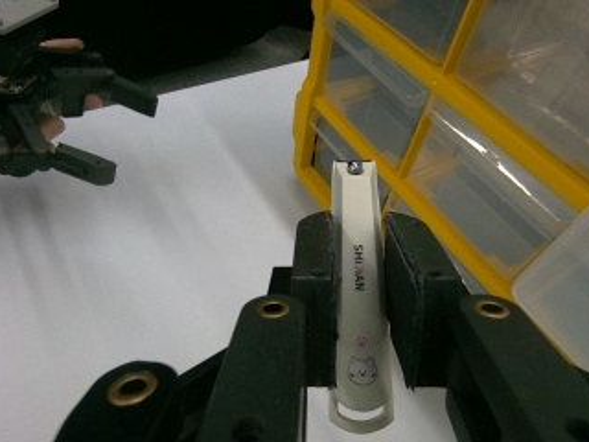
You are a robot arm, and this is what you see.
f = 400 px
- Find the distance between the spot at pixel 247,30 and the camera.
- Approx. 57.6 inches
- Can you tell if the spot at pixel 424,150 is more than 6 inches away from the camera? Reply YES or NO.
- YES
- depth check: the spot at pixel 521,41 beyond the spot at pixel 492,240? Reply YES or NO.
- NO
- Guess how far the spot at pixel 249,58 is from the lens.
- Approx. 61.8 inches
- I want to know how far the spot at pixel 492,96 is from the camera.
- Approx. 8.8 inches
- What is the depth value of the spot at pixel 181,267?
- Approx. 15.4 inches
- What is the true 3D distance from the spot at pixel 424,150 to the spot at pixel 521,41?
- Approx. 3.9 inches
